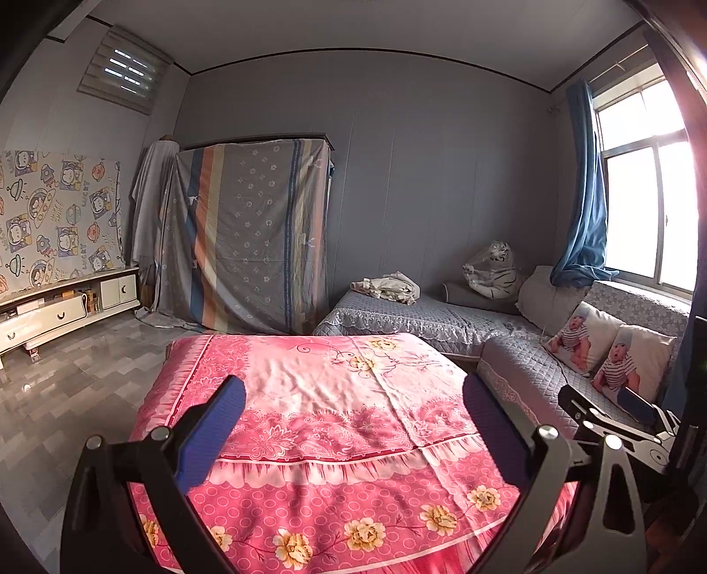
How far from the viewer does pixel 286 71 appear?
2.082 meters

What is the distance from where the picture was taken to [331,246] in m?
2.458

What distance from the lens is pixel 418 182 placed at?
225.9cm

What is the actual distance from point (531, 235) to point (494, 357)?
1641mm

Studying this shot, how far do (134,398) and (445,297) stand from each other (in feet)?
7.674

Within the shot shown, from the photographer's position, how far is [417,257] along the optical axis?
2.398 meters

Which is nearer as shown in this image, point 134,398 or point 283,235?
point 134,398

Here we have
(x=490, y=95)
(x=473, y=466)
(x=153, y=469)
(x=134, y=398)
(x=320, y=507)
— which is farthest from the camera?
(x=490, y=95)

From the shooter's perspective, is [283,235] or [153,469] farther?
[283,235]

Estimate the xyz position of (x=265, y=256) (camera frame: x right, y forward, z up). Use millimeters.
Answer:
(-687, 2009, 336)

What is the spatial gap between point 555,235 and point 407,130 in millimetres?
1821

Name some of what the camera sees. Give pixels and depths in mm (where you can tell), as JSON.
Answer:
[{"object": "crumpled beige cloth", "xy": [391, 286], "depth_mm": 2003}, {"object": "plush tiger", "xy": [493, 269], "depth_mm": 2122}, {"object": "striped sheet", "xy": [248, 233], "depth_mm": 1988}, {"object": "white TV stand", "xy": [53, 316]}, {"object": "window", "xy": [640, 212]}, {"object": "grey quilted sofa", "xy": [423, 313], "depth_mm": 1719}]

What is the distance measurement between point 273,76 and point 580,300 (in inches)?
137.25

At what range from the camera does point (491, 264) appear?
2100mm

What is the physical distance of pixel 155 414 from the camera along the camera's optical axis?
34.8cm

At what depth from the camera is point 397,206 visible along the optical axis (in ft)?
7.629

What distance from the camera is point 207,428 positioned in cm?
8.0

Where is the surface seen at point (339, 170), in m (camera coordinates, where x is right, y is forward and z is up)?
(-0.139, 2.299, 1.196)
